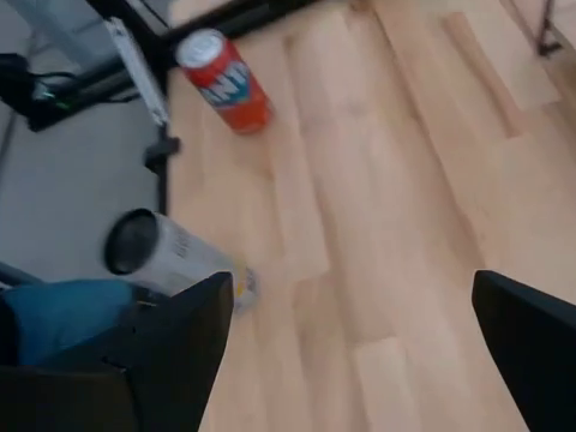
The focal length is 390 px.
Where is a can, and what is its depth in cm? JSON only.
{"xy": [216, 70], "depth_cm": 41.5}
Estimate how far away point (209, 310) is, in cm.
8.8
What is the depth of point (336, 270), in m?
0.397
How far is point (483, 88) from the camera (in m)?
0.428
